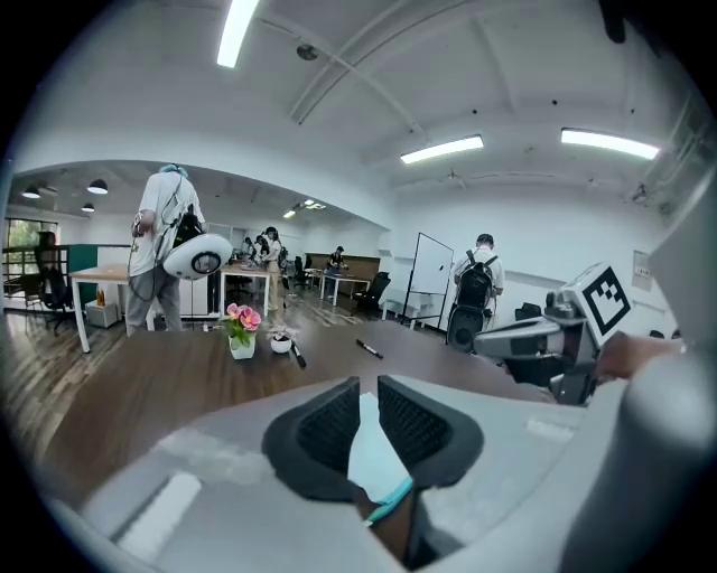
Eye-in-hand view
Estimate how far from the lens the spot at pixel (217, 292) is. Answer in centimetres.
200.0 centimetres

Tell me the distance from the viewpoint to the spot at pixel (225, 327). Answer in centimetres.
34.5 centimetres

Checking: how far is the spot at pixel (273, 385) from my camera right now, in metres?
0.328 metres

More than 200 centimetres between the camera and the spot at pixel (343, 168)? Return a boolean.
true

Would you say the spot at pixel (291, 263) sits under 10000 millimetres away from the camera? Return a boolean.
true

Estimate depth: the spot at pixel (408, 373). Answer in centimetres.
47.5 centimetres

